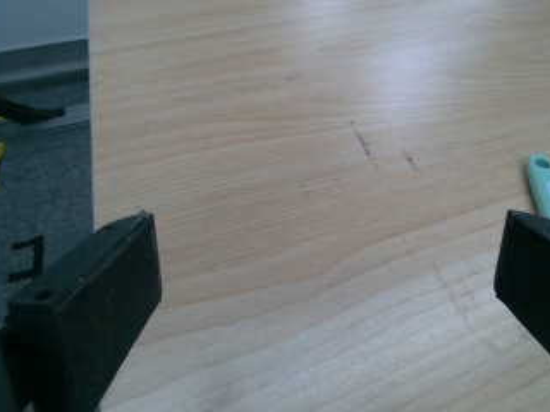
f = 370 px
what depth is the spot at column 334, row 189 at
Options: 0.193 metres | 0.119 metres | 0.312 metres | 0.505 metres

0.193 metres

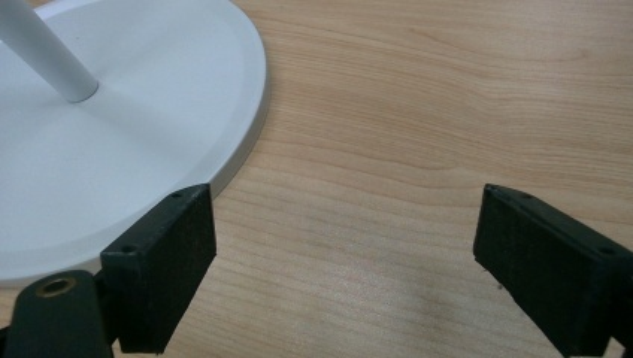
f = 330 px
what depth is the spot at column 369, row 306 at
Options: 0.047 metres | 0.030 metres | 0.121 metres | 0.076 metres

0.121 metres

